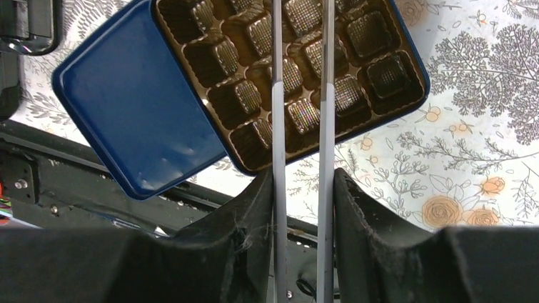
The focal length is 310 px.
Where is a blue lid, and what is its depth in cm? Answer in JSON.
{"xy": [127, 96], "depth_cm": 35.8}
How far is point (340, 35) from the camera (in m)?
0.25
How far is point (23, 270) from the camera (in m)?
0.03
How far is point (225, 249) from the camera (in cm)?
5.0
